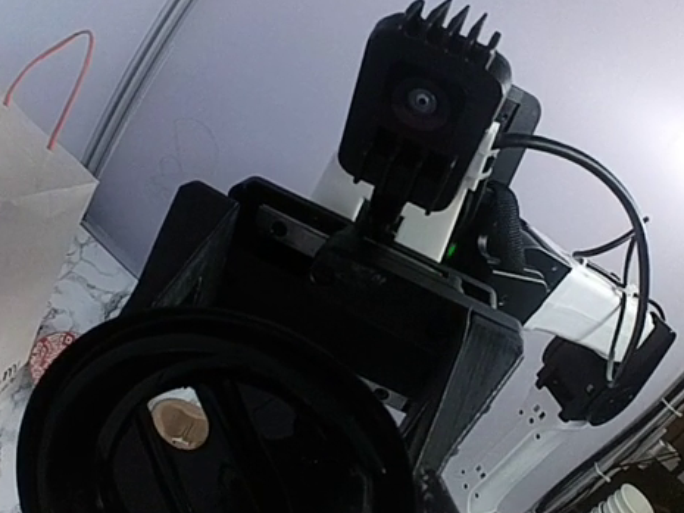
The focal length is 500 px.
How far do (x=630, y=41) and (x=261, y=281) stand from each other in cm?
66.4

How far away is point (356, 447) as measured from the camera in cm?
9.2

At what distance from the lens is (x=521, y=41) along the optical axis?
0.614 meters

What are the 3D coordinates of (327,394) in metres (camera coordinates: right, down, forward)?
(-0.003, 0.027, 0.093)

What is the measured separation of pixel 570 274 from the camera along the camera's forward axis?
295 millimetres

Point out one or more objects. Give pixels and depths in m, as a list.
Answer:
- black dome lid (205,459): 0.106 m

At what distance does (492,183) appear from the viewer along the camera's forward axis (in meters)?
0.243

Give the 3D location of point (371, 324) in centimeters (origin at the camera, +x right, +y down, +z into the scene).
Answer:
(1.0, 2.2, 16.1)

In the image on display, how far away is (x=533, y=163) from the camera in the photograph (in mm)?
647

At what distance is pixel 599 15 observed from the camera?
1.887ft

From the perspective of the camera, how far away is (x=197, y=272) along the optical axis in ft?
0.468

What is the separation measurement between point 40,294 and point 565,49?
697 mm

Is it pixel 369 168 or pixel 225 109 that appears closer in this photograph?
pixel 369 168

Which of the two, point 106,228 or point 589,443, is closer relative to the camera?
point 589,443

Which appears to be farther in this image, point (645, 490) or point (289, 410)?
point (645, 490)

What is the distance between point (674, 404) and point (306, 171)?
700 mm

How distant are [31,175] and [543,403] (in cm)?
53.5

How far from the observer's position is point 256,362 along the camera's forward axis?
0.098m
